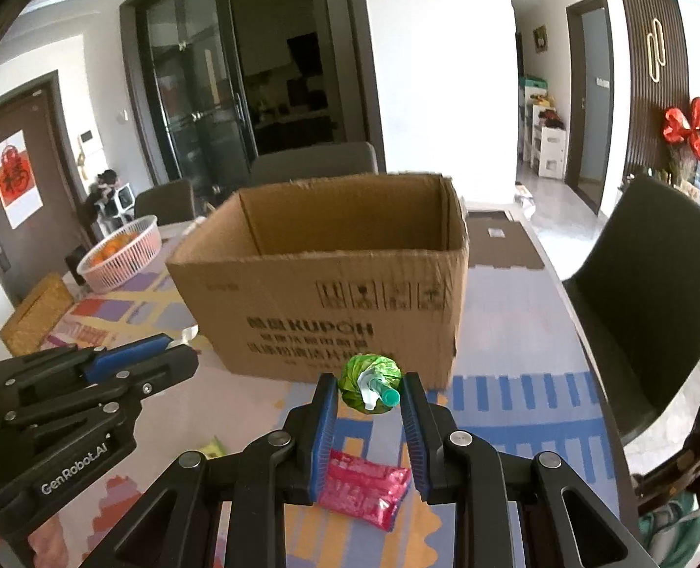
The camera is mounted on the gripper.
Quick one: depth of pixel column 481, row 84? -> ~37.5 inches
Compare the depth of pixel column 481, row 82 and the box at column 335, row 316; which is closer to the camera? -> the box at column 335, row 316
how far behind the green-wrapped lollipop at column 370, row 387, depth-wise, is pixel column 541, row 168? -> ~101.7 inches
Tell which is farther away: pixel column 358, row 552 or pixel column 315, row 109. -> pixel column 315, row 109
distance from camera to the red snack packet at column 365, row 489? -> ~7.0 inches
